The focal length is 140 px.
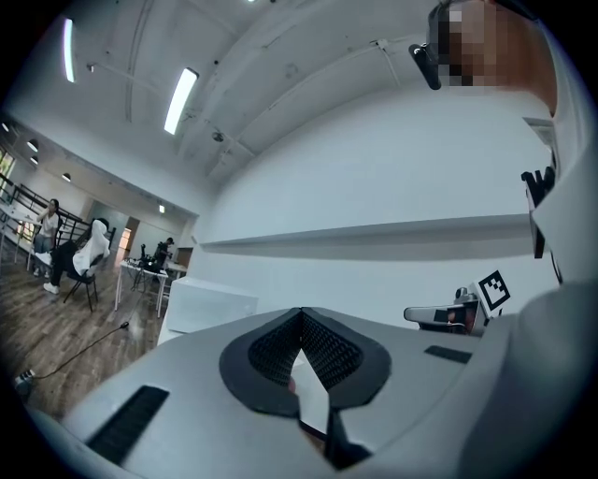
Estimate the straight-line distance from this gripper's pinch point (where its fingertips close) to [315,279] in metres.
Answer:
0.892

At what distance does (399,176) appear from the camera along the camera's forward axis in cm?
66.0

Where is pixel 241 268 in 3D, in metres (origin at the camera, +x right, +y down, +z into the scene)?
(-0.666, 0.360, 1.591)

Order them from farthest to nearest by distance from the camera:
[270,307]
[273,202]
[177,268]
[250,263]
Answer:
[177,268], [250,263], [273,202], [270,307]

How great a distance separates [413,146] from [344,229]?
0.698 metres

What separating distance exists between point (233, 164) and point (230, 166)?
12.5 centimetres

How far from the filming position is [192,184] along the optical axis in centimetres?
269.8

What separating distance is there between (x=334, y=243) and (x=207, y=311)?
33.55 inches

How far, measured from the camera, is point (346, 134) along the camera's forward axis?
104.3cm

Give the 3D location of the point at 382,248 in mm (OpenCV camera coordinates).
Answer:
(488, 63, 752)

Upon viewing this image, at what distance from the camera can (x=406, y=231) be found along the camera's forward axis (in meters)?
0.665

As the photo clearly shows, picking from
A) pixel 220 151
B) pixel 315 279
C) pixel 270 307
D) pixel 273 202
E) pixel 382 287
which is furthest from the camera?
pixel 220 151

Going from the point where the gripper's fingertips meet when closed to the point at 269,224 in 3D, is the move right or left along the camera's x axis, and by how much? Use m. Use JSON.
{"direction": "left", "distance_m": 0.258}

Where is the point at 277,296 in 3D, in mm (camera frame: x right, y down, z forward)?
(-175, 486, 1122)

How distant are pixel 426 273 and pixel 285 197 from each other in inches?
44.88

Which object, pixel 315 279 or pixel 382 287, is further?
pixel 315 279

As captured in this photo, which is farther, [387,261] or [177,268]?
[177,268]

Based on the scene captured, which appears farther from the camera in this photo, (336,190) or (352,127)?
(352,127)

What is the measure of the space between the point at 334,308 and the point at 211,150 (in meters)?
3.321

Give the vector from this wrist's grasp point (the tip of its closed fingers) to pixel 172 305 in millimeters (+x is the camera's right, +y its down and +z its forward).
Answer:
(-591, 262, 385)

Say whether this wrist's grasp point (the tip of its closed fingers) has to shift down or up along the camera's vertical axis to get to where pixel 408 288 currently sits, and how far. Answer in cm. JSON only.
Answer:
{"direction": "down", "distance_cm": 20.8}

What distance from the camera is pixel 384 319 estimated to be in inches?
24.27

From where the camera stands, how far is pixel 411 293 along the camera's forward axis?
579mm

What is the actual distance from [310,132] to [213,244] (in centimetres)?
224.7

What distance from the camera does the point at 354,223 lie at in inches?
29.26

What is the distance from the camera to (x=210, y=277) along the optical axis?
2094 mm

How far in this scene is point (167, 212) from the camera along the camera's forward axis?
14.425 feet
